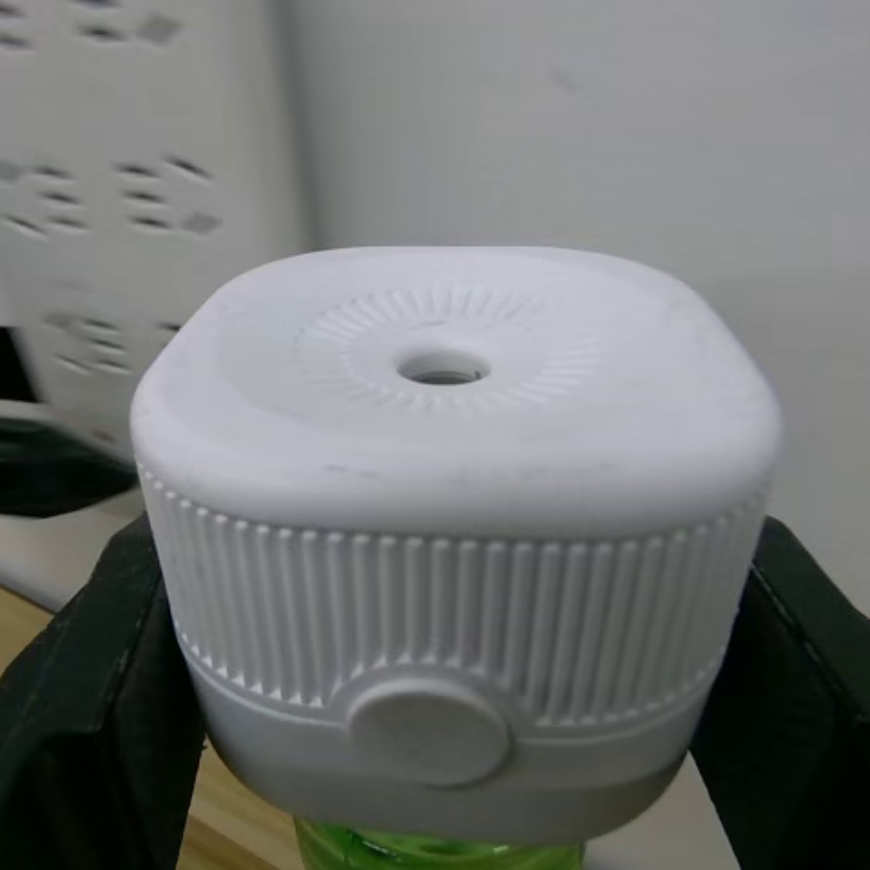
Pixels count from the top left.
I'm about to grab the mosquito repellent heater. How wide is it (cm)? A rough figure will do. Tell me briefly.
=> Around 5 cm across.
